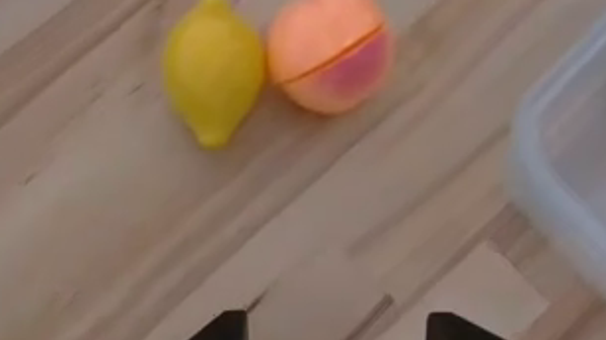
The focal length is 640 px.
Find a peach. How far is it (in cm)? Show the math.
Position in the image: (332, 46)
Edges: (275, 83), (385, 17)
Size in pixels = sqrt((385 - 275)^2 + (83 - 17)^2) = 128 px
True size ≈ 5.2 cm
Distance from the camera = focal length * true size / size in pixels = 640 * 5.2 / 128 = 26.0 cm
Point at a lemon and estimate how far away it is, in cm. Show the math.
Position in the image: (212, 68)
Edges: (173, 110), (253, 30)
Size in pixels = sqrt((253 - 173)^2 + (110 - 30)^2) = 113 px
True size ≈ 4.6 cm
Distance from the camera = focal length * true size / size in pixels = 640 * 4.6 / 113 = 26.1 cm
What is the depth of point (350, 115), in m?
0.29
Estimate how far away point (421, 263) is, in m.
0.29
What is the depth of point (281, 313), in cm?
28.0
